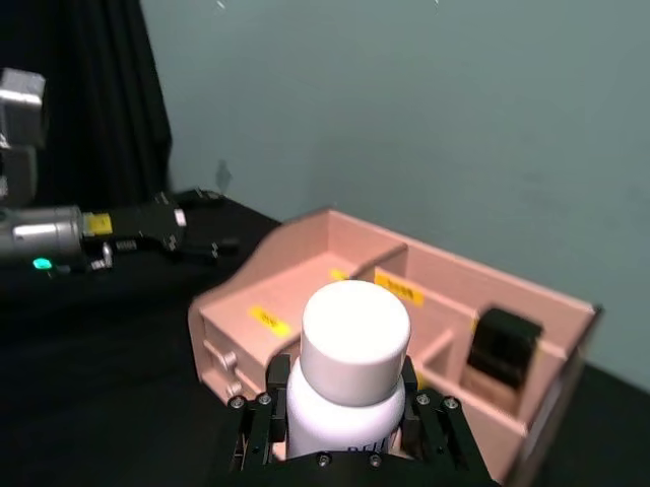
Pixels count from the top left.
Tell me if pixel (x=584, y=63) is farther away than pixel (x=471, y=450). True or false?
True
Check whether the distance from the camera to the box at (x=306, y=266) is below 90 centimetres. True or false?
True
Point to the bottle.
(x=350, y=346)
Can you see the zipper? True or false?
False
